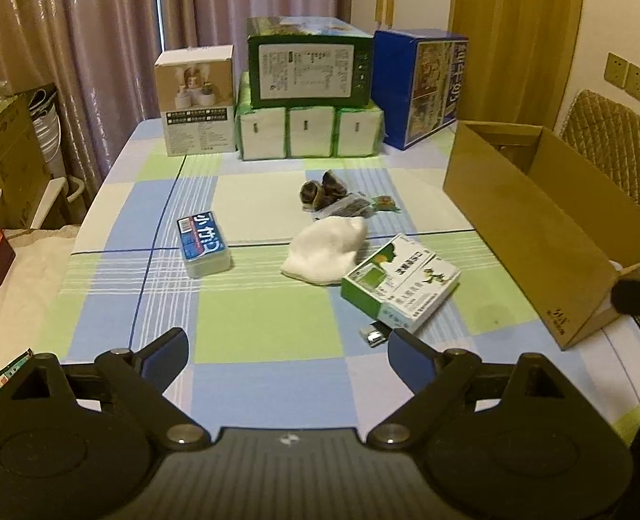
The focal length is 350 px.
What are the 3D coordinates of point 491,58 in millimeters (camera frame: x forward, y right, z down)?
(745, 468, -524)

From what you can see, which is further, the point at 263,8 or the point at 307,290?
the point at 263,8

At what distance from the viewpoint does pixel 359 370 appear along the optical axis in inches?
12.98

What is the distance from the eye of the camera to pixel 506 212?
419 millimetres

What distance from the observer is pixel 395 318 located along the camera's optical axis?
13.21 inches

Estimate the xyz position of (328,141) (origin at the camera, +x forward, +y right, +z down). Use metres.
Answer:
(0.596, 0.017, -0.208)

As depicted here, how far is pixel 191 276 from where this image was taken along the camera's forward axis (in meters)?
0.398

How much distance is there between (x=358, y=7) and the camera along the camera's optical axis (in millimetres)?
1149

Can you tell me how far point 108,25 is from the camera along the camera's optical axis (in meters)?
1.051

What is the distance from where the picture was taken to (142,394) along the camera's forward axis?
0.232 ft

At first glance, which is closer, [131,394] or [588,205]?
[131,394]

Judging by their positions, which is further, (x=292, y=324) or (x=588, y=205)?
(x=588, y=205)

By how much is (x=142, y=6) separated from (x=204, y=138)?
42.18 inches

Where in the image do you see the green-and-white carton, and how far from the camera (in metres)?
[400,283], 0.376 metres

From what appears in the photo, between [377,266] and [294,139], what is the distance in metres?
0.307

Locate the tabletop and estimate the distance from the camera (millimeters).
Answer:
(269, 325), 362 millimeters

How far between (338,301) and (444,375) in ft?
1.007

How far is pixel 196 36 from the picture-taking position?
3.979 ft

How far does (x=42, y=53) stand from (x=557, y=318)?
76.44 inches
